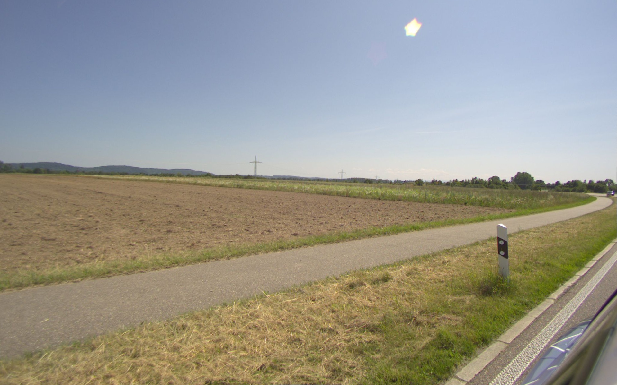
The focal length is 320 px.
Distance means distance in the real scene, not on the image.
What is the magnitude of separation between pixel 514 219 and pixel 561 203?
80.1 ft

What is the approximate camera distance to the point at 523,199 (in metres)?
33.9

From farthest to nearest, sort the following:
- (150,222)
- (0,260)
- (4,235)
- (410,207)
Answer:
1. (410,207)
2. (150,222)
3. (4,235)
4. (0,260)

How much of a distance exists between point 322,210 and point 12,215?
16872mm

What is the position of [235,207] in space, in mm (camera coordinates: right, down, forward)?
(-4897, 1262, 22623)

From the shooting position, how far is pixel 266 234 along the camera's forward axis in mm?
12098

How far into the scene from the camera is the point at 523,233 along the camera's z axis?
12490mm

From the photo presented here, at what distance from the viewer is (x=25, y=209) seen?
18186 mm

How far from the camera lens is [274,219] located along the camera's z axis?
16130 millimetres

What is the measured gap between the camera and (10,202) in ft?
70.2

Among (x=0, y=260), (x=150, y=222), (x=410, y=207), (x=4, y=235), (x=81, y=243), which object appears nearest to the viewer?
(x=0, y=260)

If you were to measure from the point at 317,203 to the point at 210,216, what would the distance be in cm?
1407

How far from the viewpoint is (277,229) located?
13355mm

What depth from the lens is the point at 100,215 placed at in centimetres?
1640

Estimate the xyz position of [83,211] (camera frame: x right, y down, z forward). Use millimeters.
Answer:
(-12283, 1215, 17709)

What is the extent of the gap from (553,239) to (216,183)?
190 feet

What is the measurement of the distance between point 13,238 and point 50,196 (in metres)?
21.0

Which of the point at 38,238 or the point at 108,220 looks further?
the point at 108,220

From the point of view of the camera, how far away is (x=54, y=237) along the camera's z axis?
34.0 feet

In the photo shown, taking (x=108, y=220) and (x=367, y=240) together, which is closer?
(x=367, y=240)

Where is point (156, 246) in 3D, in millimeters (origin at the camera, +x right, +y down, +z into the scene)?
(-4452, 1673, 9562)

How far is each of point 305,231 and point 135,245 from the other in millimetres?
6217
